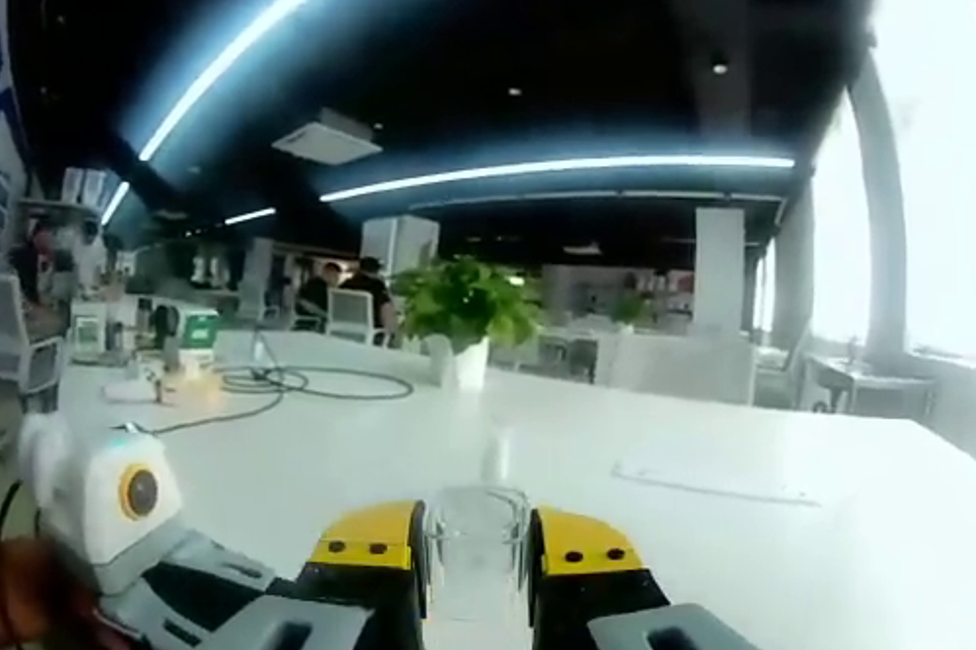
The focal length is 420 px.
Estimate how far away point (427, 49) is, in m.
2.46
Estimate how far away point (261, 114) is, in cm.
318.4
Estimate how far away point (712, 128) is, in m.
2.90
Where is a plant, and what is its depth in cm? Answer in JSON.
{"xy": [466, 300], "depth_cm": 90.3}
